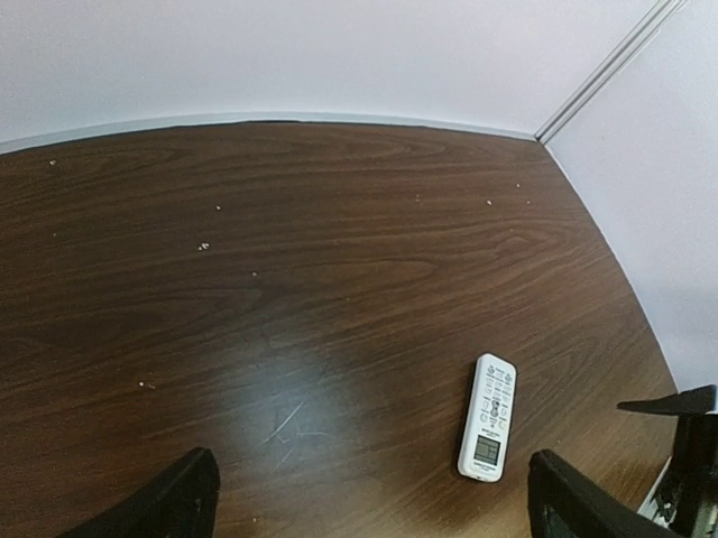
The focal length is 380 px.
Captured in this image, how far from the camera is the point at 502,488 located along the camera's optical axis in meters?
0.338

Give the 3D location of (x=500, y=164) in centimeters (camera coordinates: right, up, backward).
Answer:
(23.6, 20.7, -62.5)

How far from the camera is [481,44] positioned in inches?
19.53

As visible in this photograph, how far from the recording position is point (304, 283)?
362 mm

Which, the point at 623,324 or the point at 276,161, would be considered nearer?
the point at 276,161

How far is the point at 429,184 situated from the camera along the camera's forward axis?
51.0cm

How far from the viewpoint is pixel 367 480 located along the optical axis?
0.295 m

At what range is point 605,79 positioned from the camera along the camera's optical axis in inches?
25.32

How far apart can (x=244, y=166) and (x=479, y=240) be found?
1.039ft

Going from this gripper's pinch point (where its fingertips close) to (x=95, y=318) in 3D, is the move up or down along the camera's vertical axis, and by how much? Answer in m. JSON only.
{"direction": "up", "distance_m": 0.020}

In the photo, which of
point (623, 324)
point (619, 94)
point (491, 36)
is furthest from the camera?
point (619, 94)

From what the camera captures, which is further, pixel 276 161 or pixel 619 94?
pixel 619 94

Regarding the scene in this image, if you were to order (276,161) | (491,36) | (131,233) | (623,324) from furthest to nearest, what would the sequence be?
(623,324), (491,36), (276,161), (131,233)

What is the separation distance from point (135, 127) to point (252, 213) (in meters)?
0.192

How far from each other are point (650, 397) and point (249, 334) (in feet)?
2.143

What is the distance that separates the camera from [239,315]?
0.320m

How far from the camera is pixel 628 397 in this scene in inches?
19.32

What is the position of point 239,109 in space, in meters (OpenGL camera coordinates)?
(-0.167, 0.221, -0.436)

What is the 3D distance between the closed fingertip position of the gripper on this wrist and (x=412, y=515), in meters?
0.257

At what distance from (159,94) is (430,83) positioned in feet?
1.311

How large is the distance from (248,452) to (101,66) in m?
0.417

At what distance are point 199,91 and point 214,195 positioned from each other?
15.1 centimetres

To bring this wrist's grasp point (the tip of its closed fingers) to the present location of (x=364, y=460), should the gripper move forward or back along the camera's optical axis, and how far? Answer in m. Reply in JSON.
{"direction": "forward", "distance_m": 0.210}

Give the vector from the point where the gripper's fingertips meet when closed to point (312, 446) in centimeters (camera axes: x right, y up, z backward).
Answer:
(-4.8, -8.5, -19.9)

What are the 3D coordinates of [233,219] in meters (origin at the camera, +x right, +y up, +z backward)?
(-0.136, 0.062, -0.363)

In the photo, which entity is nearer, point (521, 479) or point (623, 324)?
point (521, 479)

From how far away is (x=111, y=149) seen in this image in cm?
33.8
